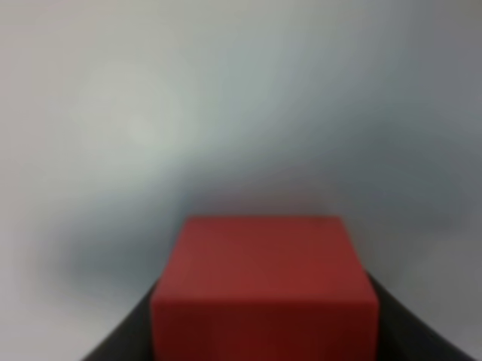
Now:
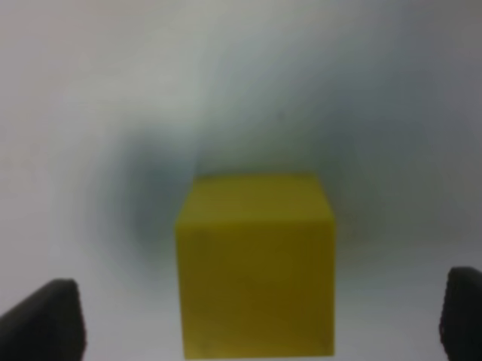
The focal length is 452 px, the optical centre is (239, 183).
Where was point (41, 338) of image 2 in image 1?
on the gripper
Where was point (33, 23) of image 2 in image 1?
out of view
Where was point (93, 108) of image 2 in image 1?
out of view
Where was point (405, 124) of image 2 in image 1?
out of view
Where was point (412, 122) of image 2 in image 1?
out of view
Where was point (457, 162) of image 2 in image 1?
out of view
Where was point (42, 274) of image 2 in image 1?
out of view
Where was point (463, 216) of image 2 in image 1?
out of view
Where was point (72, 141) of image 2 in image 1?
out of view
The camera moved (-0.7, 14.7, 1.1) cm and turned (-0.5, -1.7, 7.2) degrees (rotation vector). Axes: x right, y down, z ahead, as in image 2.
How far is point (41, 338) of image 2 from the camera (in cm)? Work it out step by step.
Match in image 1: it moves with the camera, so can't triangulate
Estimated depth ~ 9.9 cm
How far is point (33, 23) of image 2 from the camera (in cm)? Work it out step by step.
Match in image 1: out of view, so can't triangulate
Estimated depth ~ 13.7 cm
